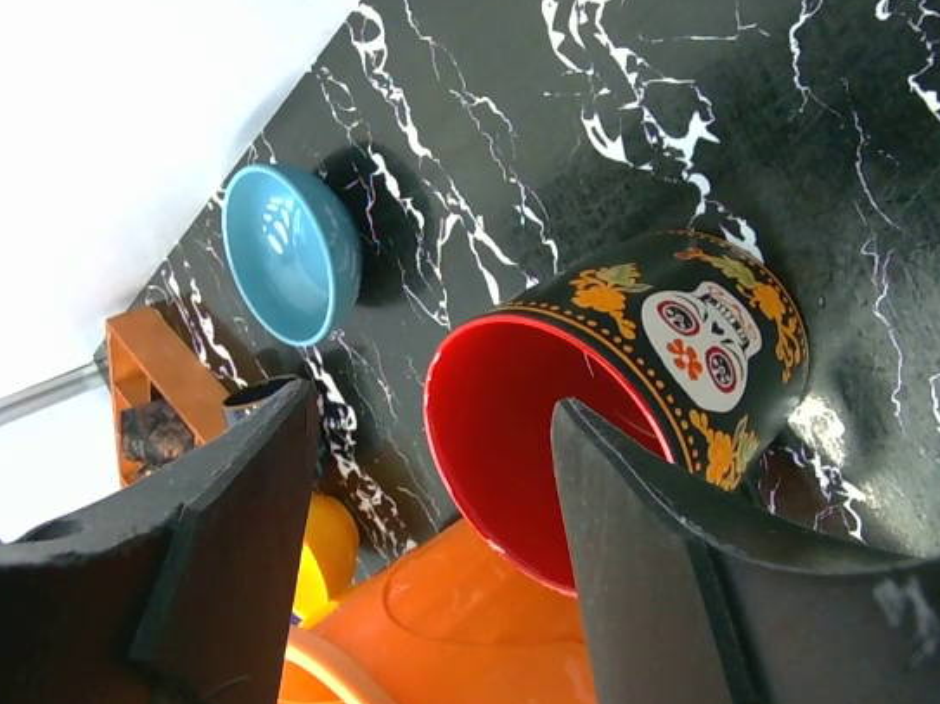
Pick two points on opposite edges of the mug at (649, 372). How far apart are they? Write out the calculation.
Physical span ≈ 14.8 cm
Edge pixels: (454, 498), (783, 286)
Apparent span = sqrt((783 - 454)^2 + (498 - 286)^2) = 391 px
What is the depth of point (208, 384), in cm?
64.8
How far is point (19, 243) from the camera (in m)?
0.45
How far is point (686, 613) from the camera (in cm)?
6.8
